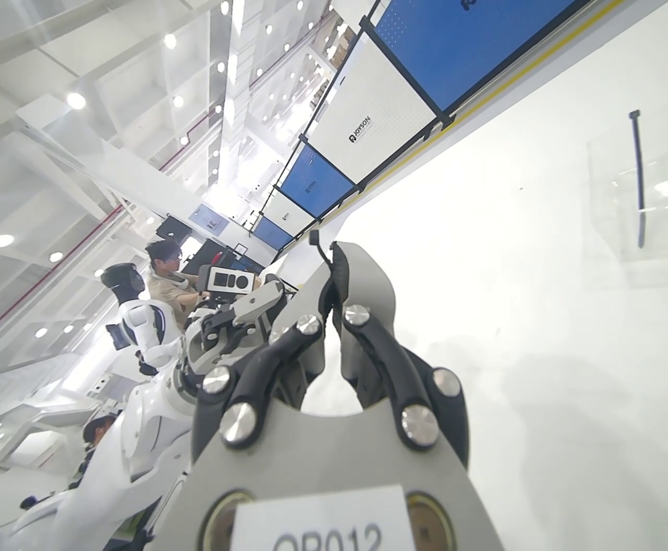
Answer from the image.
(1) Work out how far pixel (191, 120) is from the camera's viewpoint. (Unit: m) Reply in plain English.
Solution: Close to 5.25 meters.
(2) Depth to pixel (264, 306), please. (Unit: m) Reply in plain English.
Solution: That's 0.22 meters.
(3) Estimate the distance from the camera to pixel (610, 237). (Unit: m) Reply in plain English.
Solution: Depth: 0.18 meters.
(4) How far from the camera would you say pixel (392, 210) is (m)? Reply in plain English.
Solution: Roughly 0.54 meters from the viewpoint.
(5) I want to know how far pixel (181, 71) is from the camera. (Unit: m) Reply in plain English.
Solution: Depth: 4.72 meters.
(6) In terms of distance from the camera, does pixel (243, 247) exceed pixel (400, 18)?
Solution: Yep
